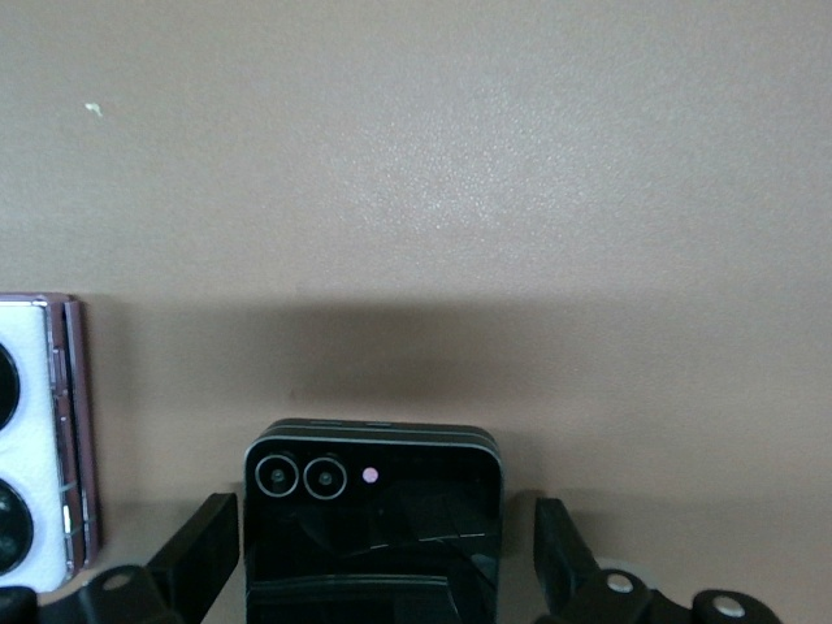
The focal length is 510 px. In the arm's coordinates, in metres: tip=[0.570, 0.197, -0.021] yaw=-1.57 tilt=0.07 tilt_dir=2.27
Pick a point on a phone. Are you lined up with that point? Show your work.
Phone: pixel (373, 519)
Going straight down, the gripper lands at: (388, 508)
Gap right in the picture: about 0.000 m
Gap up in the picture: about 0.011 m (measured in the arm's xy plane; from this camera angle, the point appears below the landing spot)
Picture right, in the arm's axes = (cos(yaw), sin(yaw)) = (cos(-1.57), sin(-1.57)) = (0.001, -1.000)
Picture up, in the arm's axes = (-sin(yaw), cos(yaw)) = (1.000, 0.001)
Move = gap right * picture right + gap up * picture up = 0.000 * (0.001, -1.000) + 0.011 * (1.000, 0.001) = (0.011, 0.000) m
Target = tip + move = (0.570, 0.197) + (0.011, 0.000) = (0.581, 0.197) m
Length of the move = sqrt(0.011^2 + 0.000^2) = 0.011 m
Lined up (within 0.02 m)? 0.011 < 0.02, so yes
